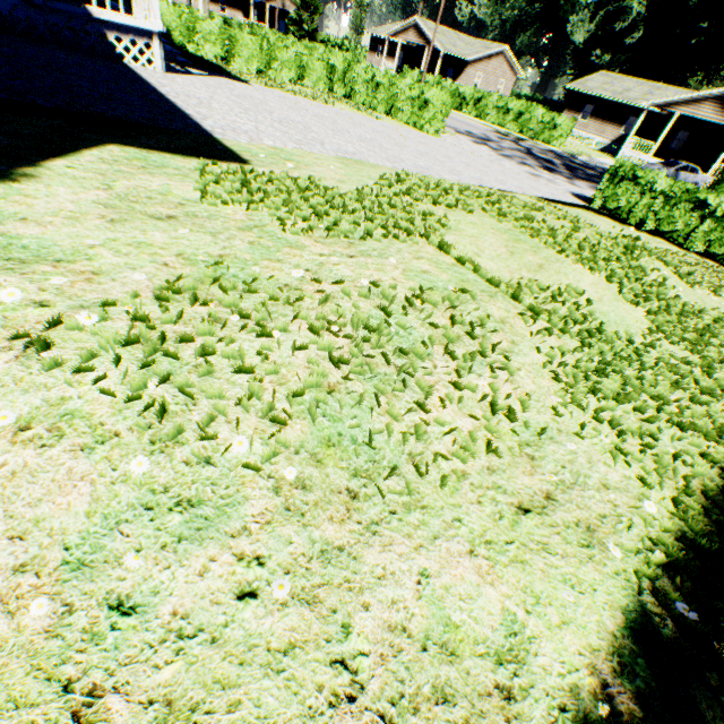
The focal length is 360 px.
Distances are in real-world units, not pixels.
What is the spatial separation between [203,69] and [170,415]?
52.0 feet

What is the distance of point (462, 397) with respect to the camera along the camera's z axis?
8.34 ft

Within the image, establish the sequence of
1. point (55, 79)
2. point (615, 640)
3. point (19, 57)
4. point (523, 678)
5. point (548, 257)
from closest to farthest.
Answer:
point (523, 678)
point (615, 640)
point (548, 257)
point (55, 79)
point (19, 57)

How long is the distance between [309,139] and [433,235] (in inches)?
247

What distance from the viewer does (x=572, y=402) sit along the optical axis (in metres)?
3.07

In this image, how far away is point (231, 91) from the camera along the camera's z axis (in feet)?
34.1

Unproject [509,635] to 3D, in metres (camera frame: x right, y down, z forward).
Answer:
(0.66, 1.23, 1.63)

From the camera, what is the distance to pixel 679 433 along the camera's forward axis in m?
3.12

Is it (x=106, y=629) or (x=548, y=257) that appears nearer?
(x=106, y=629)

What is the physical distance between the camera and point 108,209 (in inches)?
117

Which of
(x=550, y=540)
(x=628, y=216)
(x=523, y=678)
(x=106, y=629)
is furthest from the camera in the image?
(x=628, y=216)

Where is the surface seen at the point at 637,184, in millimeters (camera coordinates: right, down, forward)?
(10225, -6572, 13438)

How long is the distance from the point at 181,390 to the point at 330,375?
0.84 metres

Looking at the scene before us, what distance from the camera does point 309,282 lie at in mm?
2828

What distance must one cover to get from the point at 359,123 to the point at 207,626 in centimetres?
1590

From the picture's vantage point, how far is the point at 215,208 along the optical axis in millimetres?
3410

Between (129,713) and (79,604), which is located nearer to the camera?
(129,713)

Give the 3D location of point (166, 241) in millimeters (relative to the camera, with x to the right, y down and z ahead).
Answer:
(-1520, -939, 2820)

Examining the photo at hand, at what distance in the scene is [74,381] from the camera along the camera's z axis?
1.59m

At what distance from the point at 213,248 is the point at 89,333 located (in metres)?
1.27

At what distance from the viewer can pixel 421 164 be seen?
9.95m

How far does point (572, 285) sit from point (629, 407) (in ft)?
6.13
